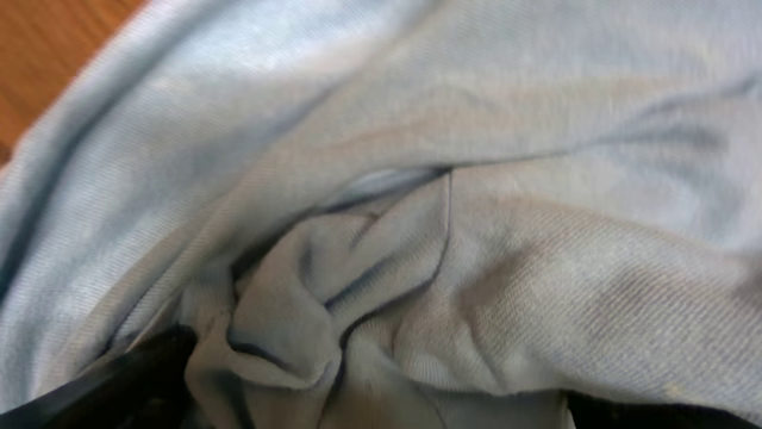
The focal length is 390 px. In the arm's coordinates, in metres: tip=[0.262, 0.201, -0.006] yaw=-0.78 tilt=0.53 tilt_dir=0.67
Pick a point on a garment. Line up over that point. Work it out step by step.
Garment: pixel (422, 191)
Going straight down, the gripper lands at: (378, 352)
Offset right in the image ≈ 0.007 m
Offset up in the image ≈ 0.038 m
Image right, in the arm's axes = (cos(yaw), sin(yaw)) = (cos(-0.78), sin(-0.78)) = (0.711, -0.703)
Image up, in the arm's axes = (-sin(yaw), cos(yaw)) = (0.703, 0.711)
Move = offset right × image right + offset up × image up = 0.007 × (0.711, -0.703) + 0.038 × (0.703, 0.711) = (0.032, 0.022) m
New position = tip + move = (0.262, 0.201) + (0.032, 0.022) = (0.294, 0.223) m
Length of the move = √(0.032² + 0.022²) = 0.039 m
Lined up to begin with (within 0.02 m)? 0.039 ≥ 0.02, so no
